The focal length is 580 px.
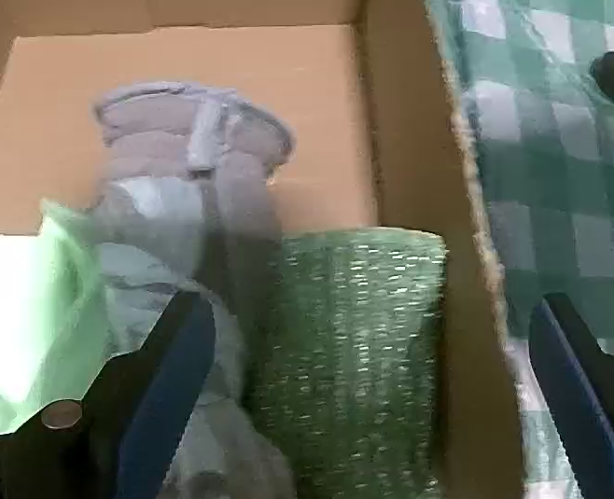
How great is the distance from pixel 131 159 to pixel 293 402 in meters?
0.117

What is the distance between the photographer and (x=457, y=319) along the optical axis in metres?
0.174

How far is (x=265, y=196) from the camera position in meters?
0.244

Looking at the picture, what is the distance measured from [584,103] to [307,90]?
0.549 ft

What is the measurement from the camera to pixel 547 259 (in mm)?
269

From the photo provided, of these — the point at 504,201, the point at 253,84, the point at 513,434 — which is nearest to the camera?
the point at 513,434

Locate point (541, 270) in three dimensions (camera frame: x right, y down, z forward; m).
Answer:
(0.115, 0.013, 0.266)

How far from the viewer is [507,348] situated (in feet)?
0.471

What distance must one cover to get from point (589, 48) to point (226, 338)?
288mm

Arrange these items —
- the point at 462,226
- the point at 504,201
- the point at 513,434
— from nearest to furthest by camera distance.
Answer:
the point at 513,434
the point at 462,226
the point at 504,201

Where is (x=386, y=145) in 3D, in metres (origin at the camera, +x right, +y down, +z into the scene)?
(0.037, -0.048, 0.261)

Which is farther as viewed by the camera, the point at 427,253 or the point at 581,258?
the point at 581,258

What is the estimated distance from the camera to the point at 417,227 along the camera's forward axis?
0.706ft

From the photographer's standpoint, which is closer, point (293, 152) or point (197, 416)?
point (197, 416)

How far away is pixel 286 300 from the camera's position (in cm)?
20.8

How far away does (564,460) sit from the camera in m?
0.236

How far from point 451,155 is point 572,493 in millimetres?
176

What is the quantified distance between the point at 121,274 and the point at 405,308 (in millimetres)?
96

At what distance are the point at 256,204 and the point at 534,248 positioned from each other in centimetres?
13.8

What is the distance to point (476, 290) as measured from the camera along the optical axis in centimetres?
16.1

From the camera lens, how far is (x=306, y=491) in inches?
7.27

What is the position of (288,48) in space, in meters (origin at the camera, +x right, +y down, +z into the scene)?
(-0.011, -0.113, 0.308)

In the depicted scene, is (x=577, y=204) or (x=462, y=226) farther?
(x=577, y=204)
